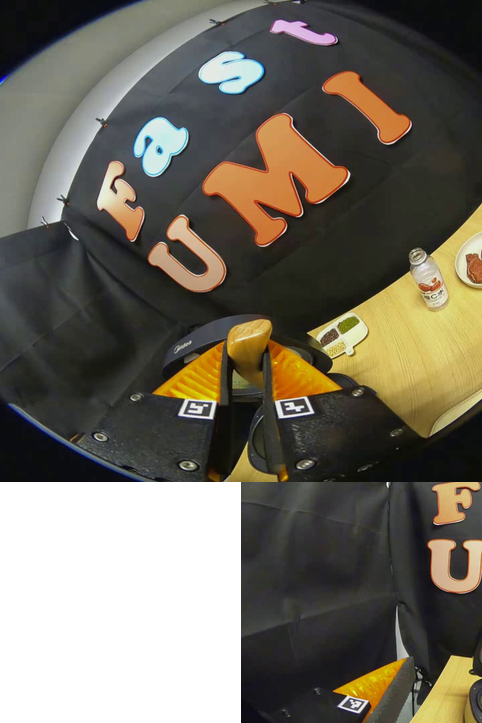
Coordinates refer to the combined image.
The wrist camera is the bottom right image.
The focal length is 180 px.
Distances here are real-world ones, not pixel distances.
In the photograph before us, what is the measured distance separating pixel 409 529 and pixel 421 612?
0.563 meters

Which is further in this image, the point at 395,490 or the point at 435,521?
the point at 395,490

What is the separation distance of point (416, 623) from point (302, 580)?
724 millimetres

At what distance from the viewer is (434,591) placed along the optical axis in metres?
0.851

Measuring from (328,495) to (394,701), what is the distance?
0.761m

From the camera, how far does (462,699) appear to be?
0.438m

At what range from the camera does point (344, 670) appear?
28.61 inches

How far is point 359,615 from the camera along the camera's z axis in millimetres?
791

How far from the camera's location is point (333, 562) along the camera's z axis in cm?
67.4

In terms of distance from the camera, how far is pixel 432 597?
0.878 metres

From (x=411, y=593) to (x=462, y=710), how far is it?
0.739 m

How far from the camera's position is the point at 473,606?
0.703 metres

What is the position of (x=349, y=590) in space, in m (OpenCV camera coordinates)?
(-0.051, -0.056, 0.751)

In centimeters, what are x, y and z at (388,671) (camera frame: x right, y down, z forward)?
(1.6, 6.3, 13.1)

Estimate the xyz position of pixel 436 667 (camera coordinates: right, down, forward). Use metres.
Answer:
(0.469, 0.534, 1.061)

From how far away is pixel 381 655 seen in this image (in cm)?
95.3

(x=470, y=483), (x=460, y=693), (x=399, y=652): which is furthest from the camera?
(x=399, y=652)

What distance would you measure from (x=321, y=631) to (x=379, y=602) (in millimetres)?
385

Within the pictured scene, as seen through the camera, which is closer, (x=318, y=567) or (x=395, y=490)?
(x=318, y=567)

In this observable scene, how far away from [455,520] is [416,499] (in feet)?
1.009

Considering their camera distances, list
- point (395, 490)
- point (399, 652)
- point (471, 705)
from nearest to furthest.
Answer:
point (471, 705) → point (395, 490) → point (399, 652)

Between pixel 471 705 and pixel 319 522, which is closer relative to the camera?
pixel 471 705

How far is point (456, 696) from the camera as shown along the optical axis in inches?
18.30
